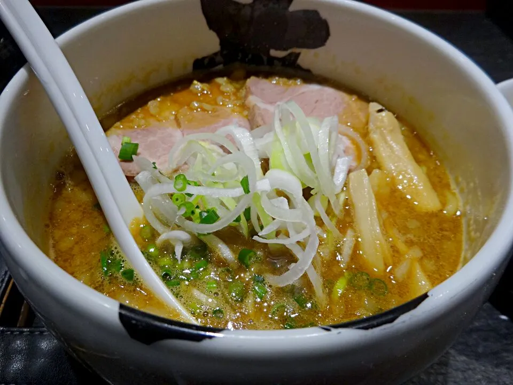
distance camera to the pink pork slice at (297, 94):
28.5 centimetres
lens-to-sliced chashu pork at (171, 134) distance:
26.9 centimetres
